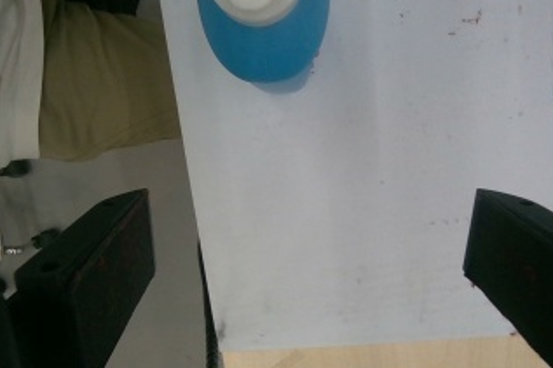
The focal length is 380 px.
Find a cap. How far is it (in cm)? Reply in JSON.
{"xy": [262, 13], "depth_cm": 11.5}
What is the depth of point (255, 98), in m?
0.31
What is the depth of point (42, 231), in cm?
115.0
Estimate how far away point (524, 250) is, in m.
0.08
